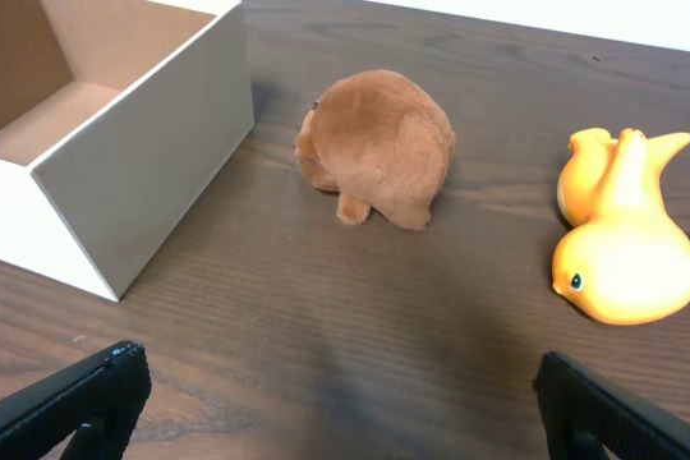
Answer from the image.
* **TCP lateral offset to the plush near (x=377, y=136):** 22 mm to the right
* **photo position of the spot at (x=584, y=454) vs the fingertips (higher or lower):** lower
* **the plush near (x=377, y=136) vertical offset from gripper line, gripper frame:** 19 mm up
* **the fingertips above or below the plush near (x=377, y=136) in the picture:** below
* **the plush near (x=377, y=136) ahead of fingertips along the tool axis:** 172 mm
